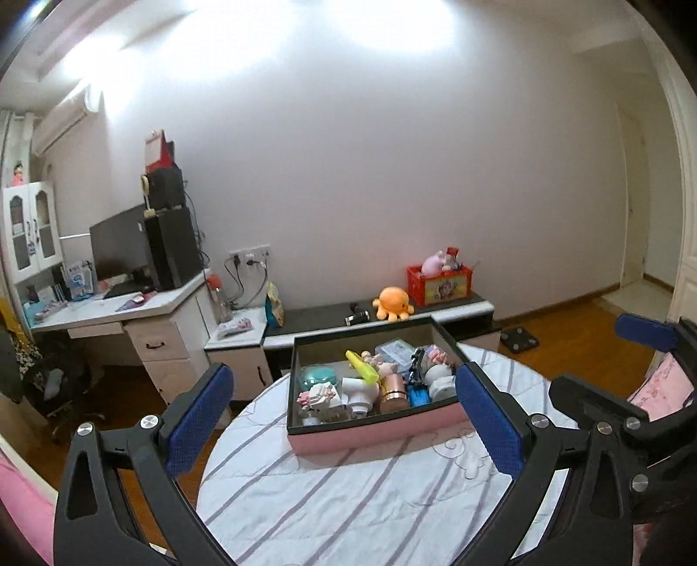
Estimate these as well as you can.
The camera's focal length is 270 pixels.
Tell me how far into the scene the point at (341, 213) sits, measured from the camera. Give it in feet.
4.5ft
I need to know which is nearer the camera, the point at (243, 467) or the point at (123, 174).
the point at (243, 467)
Looking at this photo, what's the depth of the point at (477, 331)? Give it in feet.
4.2ft
Camera-to-point at (229, 441) range? Give it in feet.
1.1ft
What is the distance between the camera and the point at (348, 179)? Give it in feet.
4.4ft
